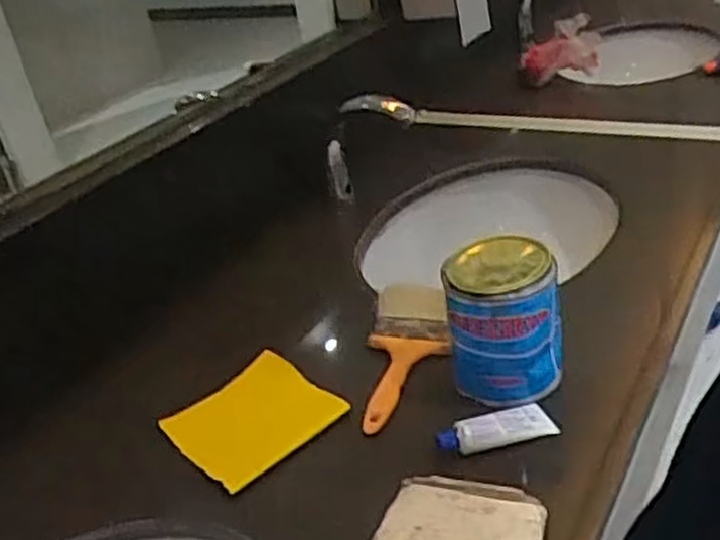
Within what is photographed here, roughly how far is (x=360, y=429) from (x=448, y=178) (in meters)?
0.579

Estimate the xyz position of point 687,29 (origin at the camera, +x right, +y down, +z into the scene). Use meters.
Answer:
(0.756, -0.555, 1.797)

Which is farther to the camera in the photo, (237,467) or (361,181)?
(361,181)

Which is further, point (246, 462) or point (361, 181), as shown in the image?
point (361, 181)

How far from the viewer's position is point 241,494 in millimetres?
697

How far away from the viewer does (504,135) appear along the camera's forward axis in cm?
139.0

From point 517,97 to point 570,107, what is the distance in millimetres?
146

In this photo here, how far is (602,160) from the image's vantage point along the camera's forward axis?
4.124 feet

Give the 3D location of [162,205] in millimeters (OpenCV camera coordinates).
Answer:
(-309, -102, 1249)

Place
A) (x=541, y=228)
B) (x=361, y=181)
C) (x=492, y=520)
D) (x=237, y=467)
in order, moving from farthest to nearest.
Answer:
1. (x=361, y=181)
2. (x=541, y=228)
3. (x=237, y=467)
4. (x=492, y=520)

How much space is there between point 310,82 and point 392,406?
27.40 inches

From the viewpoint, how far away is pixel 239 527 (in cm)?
67.3

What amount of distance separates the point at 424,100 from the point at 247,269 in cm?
45.0

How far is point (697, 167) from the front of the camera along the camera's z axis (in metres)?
1.209

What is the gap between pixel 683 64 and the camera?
179.3 centimetres

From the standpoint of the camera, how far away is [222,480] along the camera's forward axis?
0.719 m

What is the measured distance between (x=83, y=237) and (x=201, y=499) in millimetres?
613

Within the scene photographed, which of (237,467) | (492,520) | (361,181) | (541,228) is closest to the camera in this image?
(492,520)

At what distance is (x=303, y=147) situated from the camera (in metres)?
1.268

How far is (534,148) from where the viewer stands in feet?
4.294

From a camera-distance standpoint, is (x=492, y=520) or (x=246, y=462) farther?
(x=246, y=462)

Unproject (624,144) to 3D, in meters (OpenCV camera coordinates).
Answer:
(0.432, -0.205, 1.273)

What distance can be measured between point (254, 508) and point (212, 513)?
42mm
